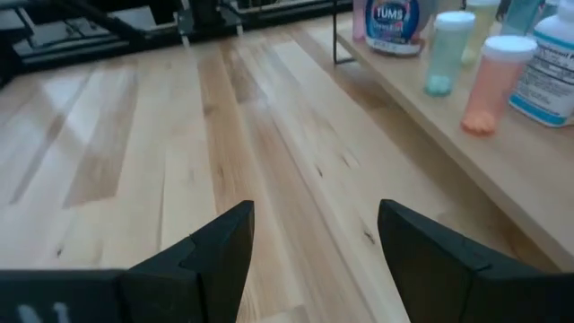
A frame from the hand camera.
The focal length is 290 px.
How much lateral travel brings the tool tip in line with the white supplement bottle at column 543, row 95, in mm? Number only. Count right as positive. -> +165
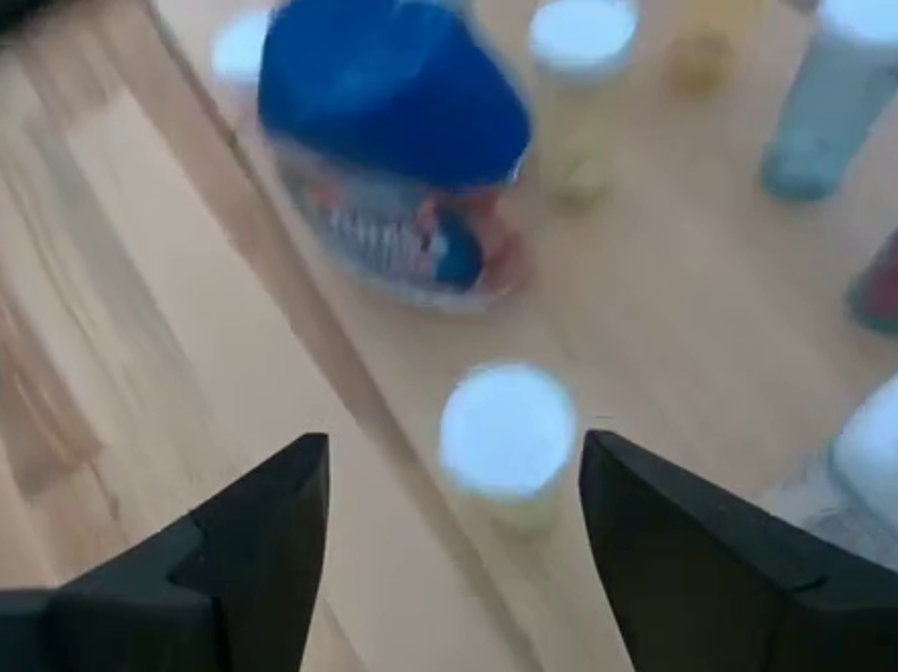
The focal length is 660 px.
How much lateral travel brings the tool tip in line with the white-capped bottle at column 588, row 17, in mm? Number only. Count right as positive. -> +38
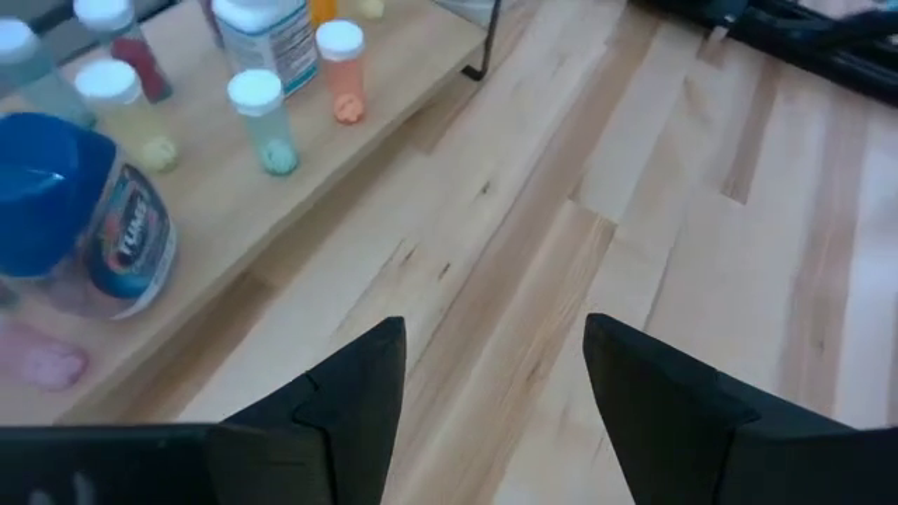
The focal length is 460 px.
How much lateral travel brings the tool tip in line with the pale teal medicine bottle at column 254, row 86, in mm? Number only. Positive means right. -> -114
